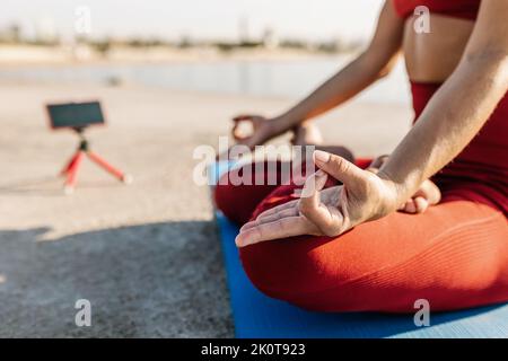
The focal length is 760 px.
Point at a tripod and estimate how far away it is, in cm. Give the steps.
Location: (94, 158)
Opposite edges: (69, 161), (131, 177)
Size in the image = √((131 − 69)² + (177 − 161)²) = 64 px
Physical size ≈ 15.5 cm
Depth = focal length × physical size / size in the image = 760 × 15.5 / 64 = 184.1 cm
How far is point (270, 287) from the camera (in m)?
1.024
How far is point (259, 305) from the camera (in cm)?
114.3
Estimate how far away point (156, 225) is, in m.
1.547
